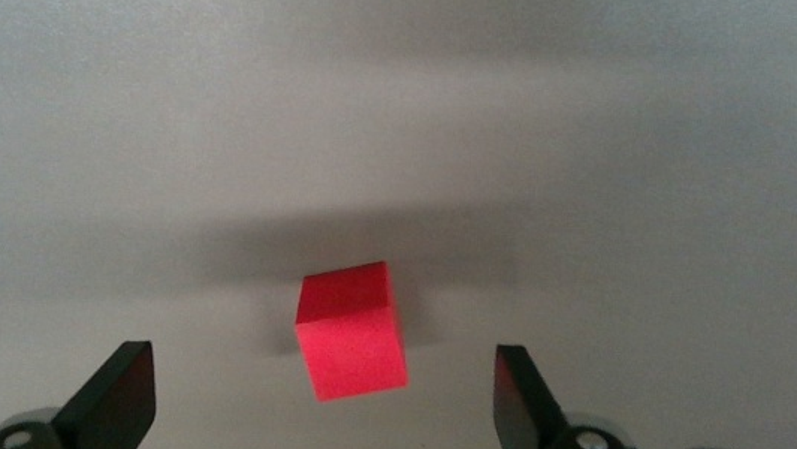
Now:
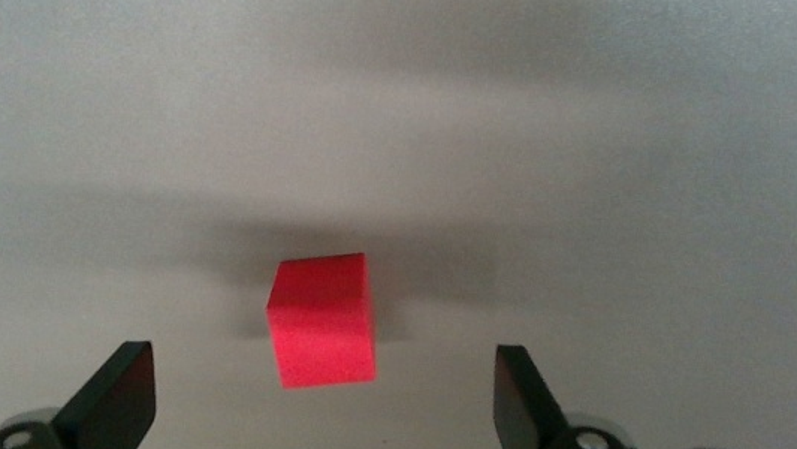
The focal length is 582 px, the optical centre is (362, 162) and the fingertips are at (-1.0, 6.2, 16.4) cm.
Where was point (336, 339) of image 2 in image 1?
[365, 349]
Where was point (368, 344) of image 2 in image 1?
[397, 351]
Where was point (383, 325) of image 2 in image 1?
[410, 330]
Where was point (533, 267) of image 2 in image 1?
[553, 259]
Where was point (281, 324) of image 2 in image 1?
[311, 338]
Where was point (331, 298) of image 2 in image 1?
[357, 308]
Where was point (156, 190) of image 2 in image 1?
[176, 218]
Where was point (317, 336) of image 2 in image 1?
[347, 347]
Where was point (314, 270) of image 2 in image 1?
[338, 282]
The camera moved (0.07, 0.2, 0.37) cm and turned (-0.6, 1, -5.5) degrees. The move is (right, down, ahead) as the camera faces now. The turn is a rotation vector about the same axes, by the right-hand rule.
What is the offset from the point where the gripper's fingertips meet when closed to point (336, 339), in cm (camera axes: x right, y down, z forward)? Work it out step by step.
In image 1: (365, 349)
Lens distortion: small
Without the rotation = (365, 349) rotated by (0.6, -1, 5.5) degrees = (337, 341)
Disparity in y = 341 - 339 = 2 px, too small to triangulate
Depth by eye ≈ 19.1 cm
Right of the camera = (x - centre x) · depth / focal length = (336 - 362) · 19.1 / 582 = -0.9 cm
Down from the camera = (y - centre y) · depth / focal length = (339 - 162) · 19.1 / 582 = 5.8 cm
From the fingertips = (right, down, depth) - fingertips = (-0.9, 5.8, 19.1) - (-1.0, 6.2, 16.4) = (0.1, -0.4, 2.7) cm
Between the fingers? no
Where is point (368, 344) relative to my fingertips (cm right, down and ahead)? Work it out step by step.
In image 1: (397, 351)
Lens distortion: small
Without the rotation = (397, 351) rotated by (0.6, -1, 5.5) degrees = (369, 346)
Disparity in y = 346 - 344 = 2 px, too small to triangulate
Depth by eye ≈ 19.1 cm
Right of the camera = (x - centre x) · depth / focal length = (368 - 362) · 19.1 / 582 = 0.2 cm
Down from the camera = (y - centre y) · depth / focal length = (344 - 162) · 19.1 / 582 = 6.0 cm
From the fingertips = (right, down, depth) - fingertips = (0.2, 6.0, 19.1) - (-1.0, 6.2, 16.4) = (1.2, -0.2, 2.7) cm
Between the fingers? no
